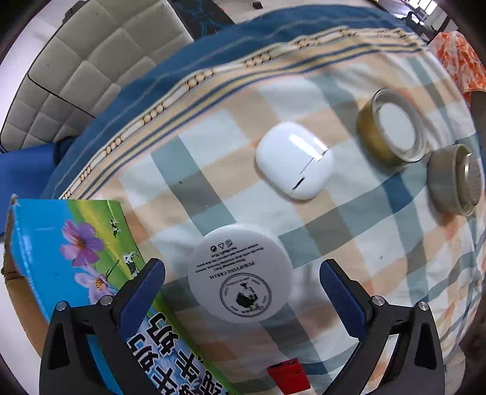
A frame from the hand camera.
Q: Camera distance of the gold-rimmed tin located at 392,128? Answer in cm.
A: 10.6 centimeters
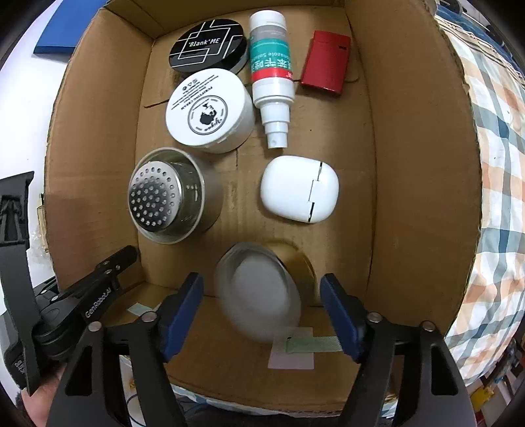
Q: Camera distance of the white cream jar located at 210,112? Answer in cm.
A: 13.0 centimeters
